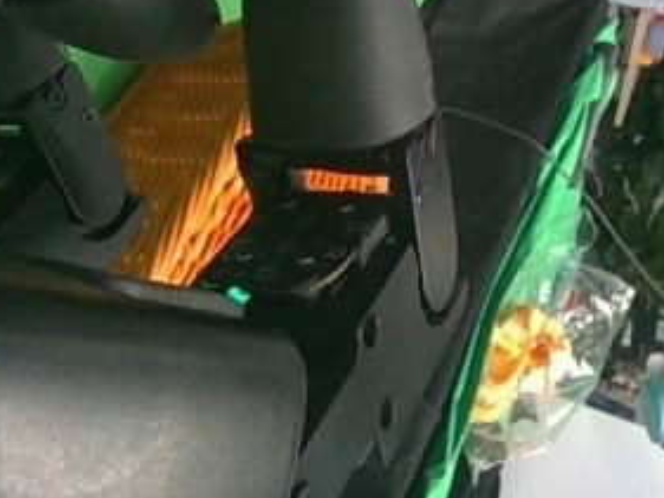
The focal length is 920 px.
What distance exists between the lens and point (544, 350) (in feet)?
3.446

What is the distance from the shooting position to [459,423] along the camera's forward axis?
1042 millimetres

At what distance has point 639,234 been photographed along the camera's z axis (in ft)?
14.535

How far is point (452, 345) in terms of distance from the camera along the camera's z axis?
995mm

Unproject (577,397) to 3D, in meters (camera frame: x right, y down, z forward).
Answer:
(0.279, 0.167, 1.076)

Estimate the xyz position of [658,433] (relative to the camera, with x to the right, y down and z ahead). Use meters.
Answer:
(0.548, 0.307, 1.599)

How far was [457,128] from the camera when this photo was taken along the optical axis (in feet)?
3.689

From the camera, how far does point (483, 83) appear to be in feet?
3.782

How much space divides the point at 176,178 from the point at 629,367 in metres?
1.028

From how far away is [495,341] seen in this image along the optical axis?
1054 mm

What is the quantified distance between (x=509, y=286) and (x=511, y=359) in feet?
0.273

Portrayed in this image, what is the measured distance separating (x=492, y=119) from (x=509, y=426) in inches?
14.27

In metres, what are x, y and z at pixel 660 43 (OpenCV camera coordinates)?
(1.193, -0.746, 3.288)

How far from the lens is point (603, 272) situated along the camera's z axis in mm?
1094

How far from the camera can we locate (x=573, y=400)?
3.541 ft
